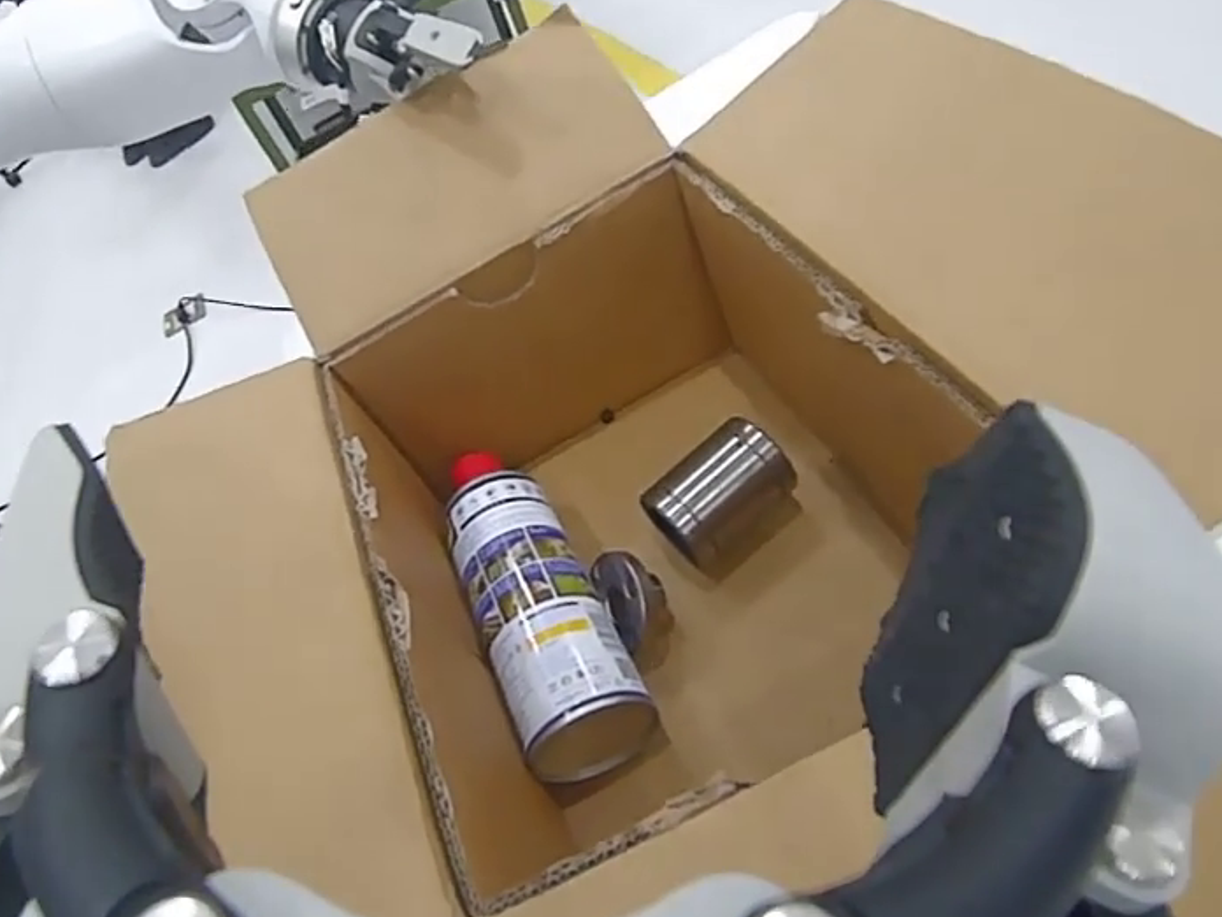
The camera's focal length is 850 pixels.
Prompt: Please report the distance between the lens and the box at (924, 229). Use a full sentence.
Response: The box at (924, 229) has a depth from the camera of 33.5cm.

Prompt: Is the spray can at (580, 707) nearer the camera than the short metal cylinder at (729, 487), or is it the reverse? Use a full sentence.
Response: Between the spray can at (580, 707) and the short metal cylinder at (729, 487), the one closer to the camera is the spray can.

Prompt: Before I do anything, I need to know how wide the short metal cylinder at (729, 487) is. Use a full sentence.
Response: Edge to edge, the short metal cylinder at (729, 487) spans 7.4cm.

